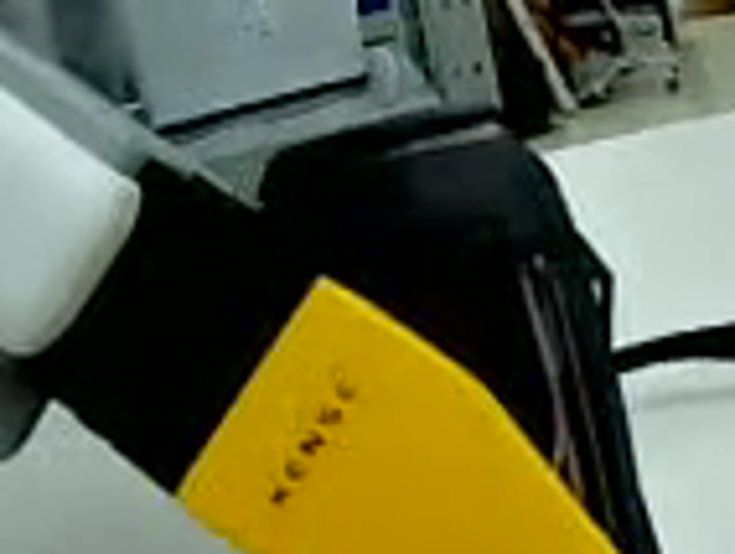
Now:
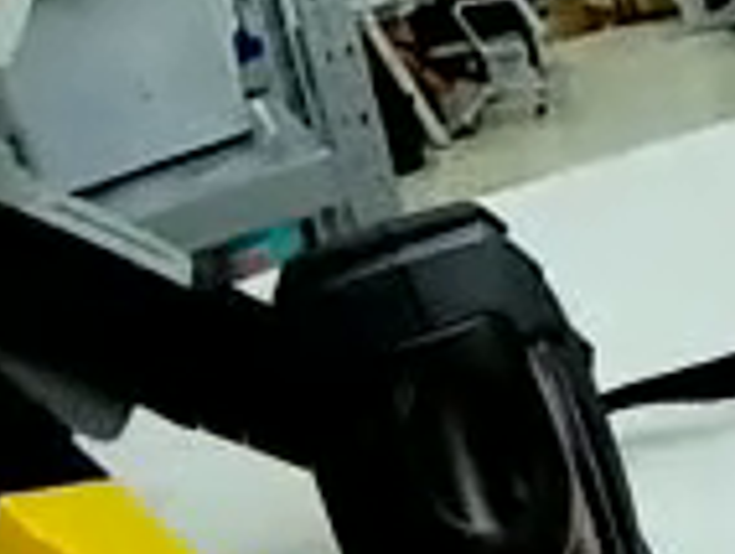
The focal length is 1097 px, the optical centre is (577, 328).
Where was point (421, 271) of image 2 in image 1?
[420, 165]
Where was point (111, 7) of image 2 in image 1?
out of view
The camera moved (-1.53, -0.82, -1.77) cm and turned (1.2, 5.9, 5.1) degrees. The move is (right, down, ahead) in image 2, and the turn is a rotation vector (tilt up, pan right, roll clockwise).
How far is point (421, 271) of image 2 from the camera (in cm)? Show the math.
In image 1: (420, 165)
Lens distortion: small
Without the rotation = (420, 165) rotated by (-1.2, -5.9, -5.1) degrees = (290, 205)
Parallax in x = 290 − 421 = -131 px
Pixels from centre = 290 − 577 = -287 px
Depth = (focal length × move right − pixels from centre × move ahead) / parallax = (1097 × (-1.53) − (-287) × (-1.77)) / (-131) = (-1678.41 − 507.99) / (-131) = -2186.4 / (-131) = 16.7 cm
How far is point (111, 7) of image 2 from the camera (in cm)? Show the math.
In image 1: out of view, so can't triangulate
Depth ≈ 101.6 cm
